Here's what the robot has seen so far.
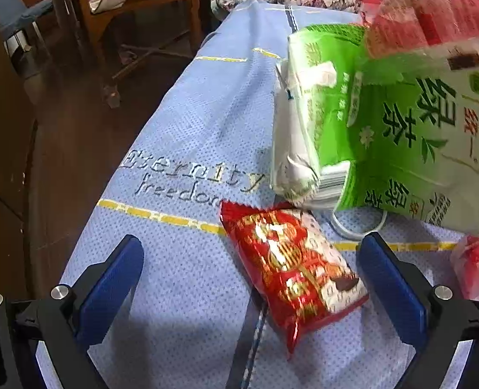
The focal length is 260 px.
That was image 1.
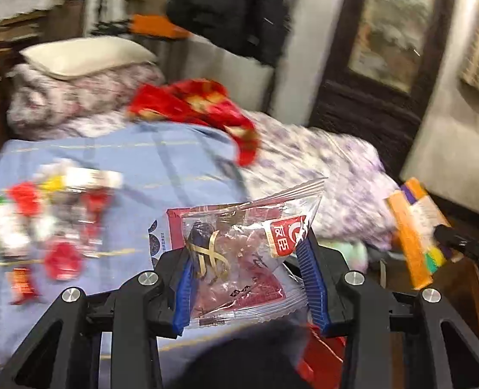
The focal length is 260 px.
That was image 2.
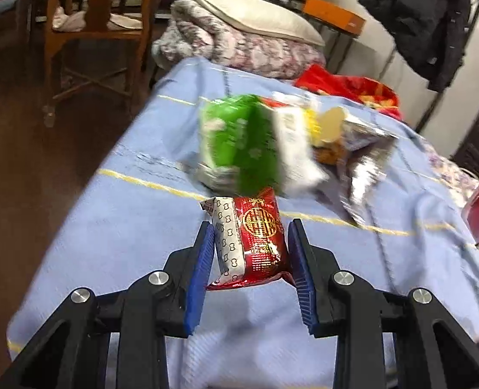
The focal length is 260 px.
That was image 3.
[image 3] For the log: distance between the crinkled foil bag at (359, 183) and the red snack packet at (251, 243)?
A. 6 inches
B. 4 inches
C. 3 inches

A.

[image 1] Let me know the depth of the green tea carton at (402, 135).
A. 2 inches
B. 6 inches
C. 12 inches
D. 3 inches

D.

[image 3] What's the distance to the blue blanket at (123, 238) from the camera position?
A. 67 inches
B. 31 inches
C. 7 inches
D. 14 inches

C.

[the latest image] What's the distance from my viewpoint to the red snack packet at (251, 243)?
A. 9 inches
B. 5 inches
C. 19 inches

B.

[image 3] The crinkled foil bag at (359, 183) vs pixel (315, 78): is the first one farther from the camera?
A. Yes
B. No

B.

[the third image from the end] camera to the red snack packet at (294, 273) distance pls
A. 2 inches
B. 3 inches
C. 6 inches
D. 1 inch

B.

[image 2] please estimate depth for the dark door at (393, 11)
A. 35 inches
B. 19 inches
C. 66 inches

A.

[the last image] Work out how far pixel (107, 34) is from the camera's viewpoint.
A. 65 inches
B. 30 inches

B.

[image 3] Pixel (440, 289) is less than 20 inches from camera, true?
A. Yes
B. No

A.

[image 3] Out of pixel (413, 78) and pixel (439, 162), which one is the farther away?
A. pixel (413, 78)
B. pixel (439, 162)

A.

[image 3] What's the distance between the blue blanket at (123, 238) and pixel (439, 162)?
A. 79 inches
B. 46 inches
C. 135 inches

B.

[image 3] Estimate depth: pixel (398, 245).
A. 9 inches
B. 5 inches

A.

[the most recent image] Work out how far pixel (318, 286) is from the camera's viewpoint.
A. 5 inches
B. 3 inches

B.

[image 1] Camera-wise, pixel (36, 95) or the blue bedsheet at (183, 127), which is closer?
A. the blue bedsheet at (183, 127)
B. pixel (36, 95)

A.

